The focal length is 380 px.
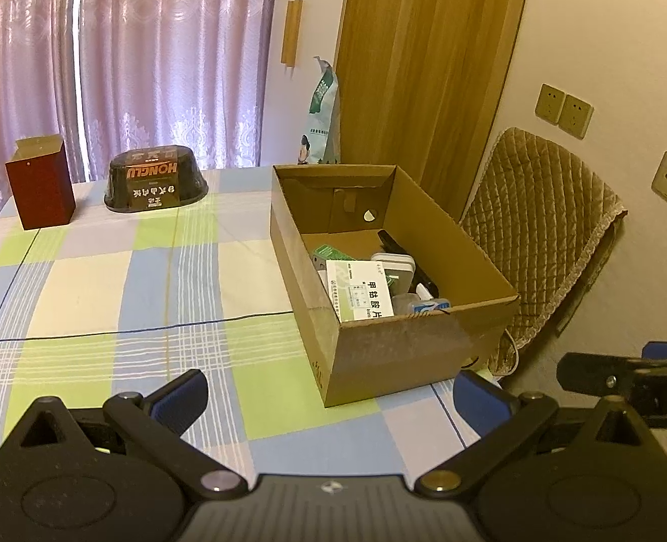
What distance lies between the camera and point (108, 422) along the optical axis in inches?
2.97

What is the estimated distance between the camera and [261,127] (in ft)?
5.111

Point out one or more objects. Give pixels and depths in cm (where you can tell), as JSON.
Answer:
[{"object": "open brown cardboard box", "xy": [391, 353], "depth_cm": 35.3}, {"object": "pink curtains", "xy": [139, 61], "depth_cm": 121.6}, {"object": "dark red open-topped box", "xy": [41, 189], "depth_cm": 50.9}, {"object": "small green box", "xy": [328, 253]}]

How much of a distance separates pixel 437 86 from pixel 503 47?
246mm

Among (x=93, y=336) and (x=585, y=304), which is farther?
(x=585, y=304)

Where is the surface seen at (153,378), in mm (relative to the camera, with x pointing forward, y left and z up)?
(379, 204, -121)

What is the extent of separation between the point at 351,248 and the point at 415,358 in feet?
0.947

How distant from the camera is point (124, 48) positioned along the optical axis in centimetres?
115.2

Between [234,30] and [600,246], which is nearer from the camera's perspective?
[600,246]

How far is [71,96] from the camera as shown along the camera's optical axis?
1.150 meters

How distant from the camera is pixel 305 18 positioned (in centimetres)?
89.6

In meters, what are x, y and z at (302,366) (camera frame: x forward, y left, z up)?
(0.430, 0.037, -0.112)

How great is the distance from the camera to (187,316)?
0.463 metres

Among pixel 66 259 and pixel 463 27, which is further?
pixel 463 27

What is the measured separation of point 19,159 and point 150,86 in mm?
1053

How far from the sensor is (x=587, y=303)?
74.3cm

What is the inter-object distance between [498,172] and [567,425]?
953 mm

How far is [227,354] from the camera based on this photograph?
0.426 m
